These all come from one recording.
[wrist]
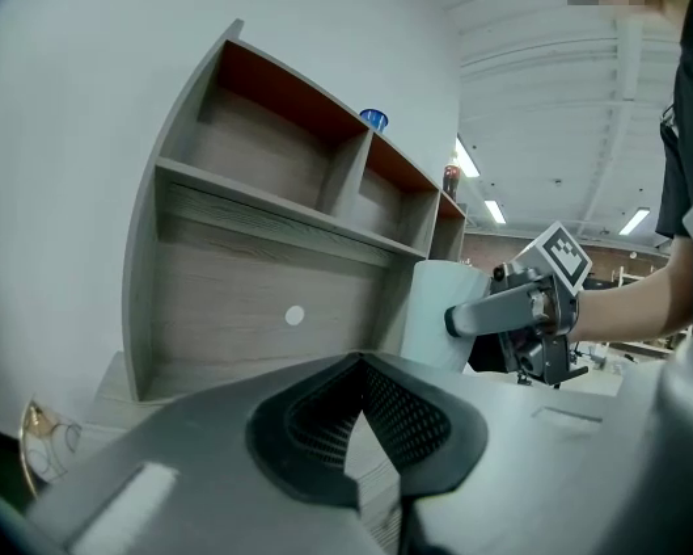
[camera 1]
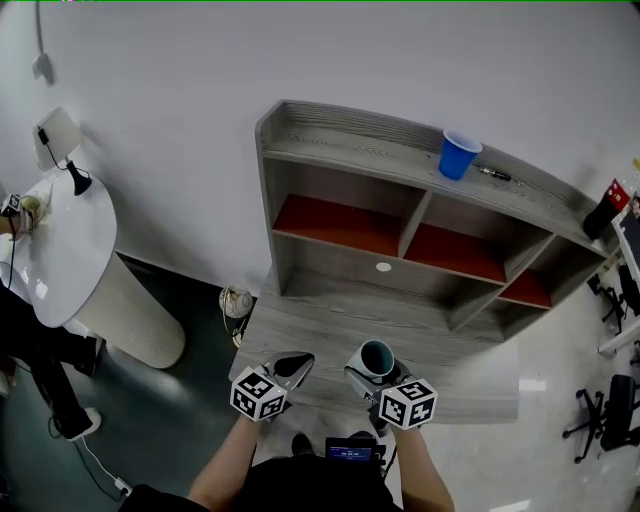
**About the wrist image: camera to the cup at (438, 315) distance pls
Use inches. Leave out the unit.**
6.1

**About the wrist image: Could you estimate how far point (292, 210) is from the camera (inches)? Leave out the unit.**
11.5

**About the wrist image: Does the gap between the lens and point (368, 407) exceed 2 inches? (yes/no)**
yes

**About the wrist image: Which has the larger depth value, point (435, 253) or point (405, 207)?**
point (435, 253)

